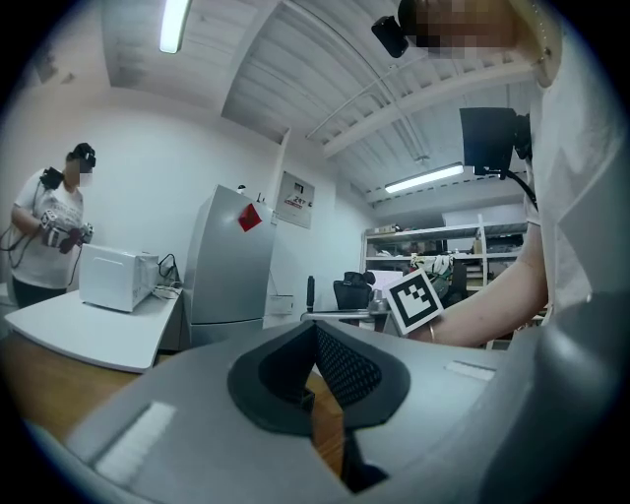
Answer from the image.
Prompt: How far off is point 307,162 from whoever took this picture? Measure in meters. Leave out the unit.
Response: 1.82

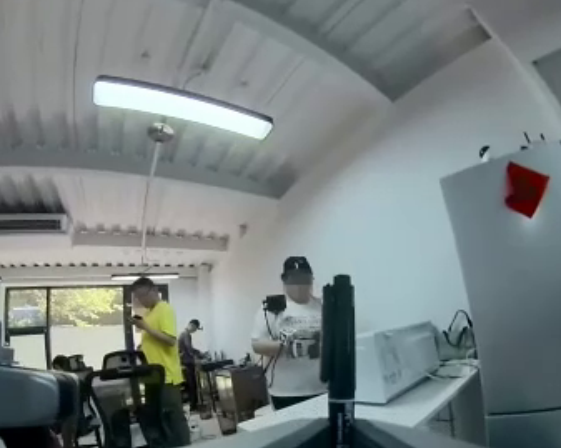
Prompt: How far off is point 495,94 from whoever took this picture? Measure in meters. Leave out the unit.
Response: 1.18

